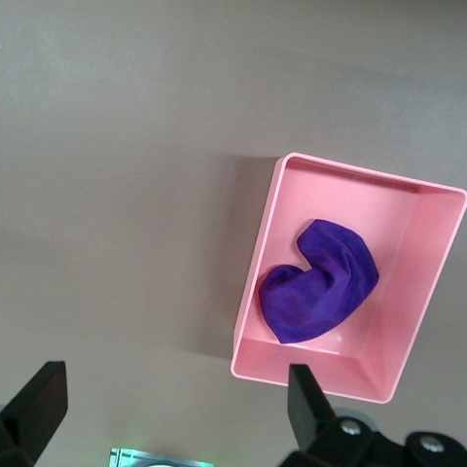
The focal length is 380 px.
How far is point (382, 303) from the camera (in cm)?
61.0
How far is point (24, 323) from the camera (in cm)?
63.1
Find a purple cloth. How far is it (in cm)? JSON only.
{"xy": [306, 304], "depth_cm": 56.1}
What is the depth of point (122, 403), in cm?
66.8
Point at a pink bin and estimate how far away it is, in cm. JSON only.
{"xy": [406, 218], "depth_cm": 57.9}
